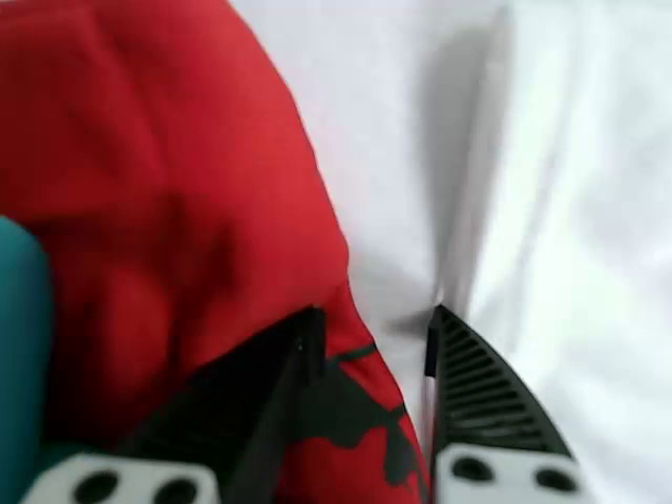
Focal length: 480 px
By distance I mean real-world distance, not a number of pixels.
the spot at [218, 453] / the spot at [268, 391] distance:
17 mm
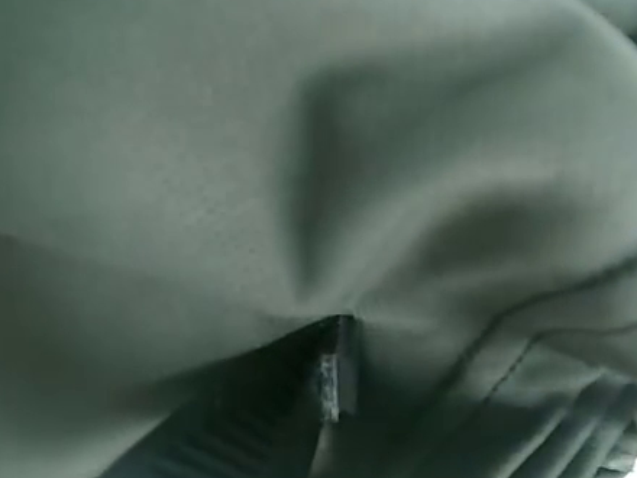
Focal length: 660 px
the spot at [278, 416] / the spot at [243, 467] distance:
15 mm
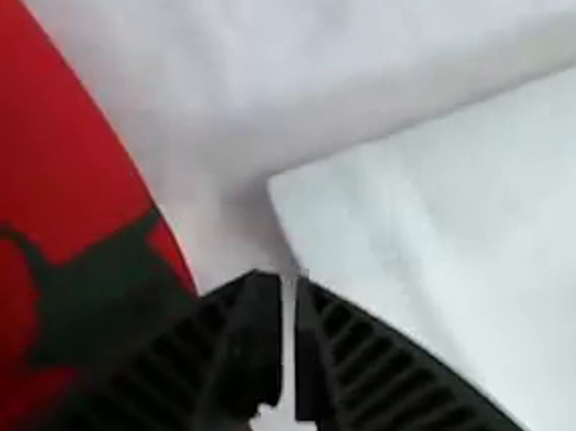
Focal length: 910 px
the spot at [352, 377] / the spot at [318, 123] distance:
45 mm
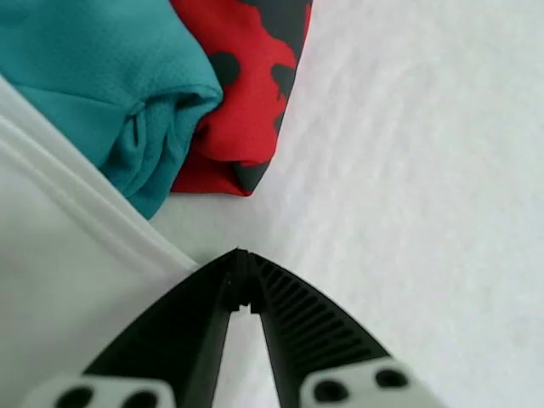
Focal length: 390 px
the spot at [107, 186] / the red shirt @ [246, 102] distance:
46 mm
